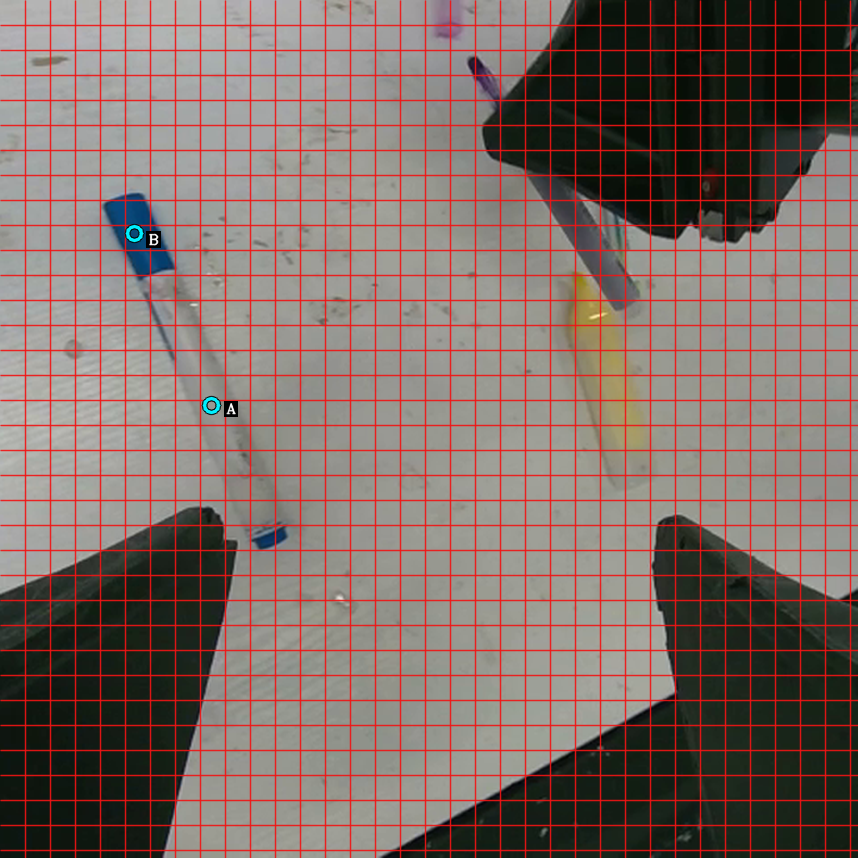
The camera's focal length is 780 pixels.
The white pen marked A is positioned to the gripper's left.
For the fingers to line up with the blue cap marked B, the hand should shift 120 millimeters to the left.
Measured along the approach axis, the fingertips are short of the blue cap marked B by 159 millimeters.
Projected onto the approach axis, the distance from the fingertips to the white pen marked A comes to 120 millimeters.
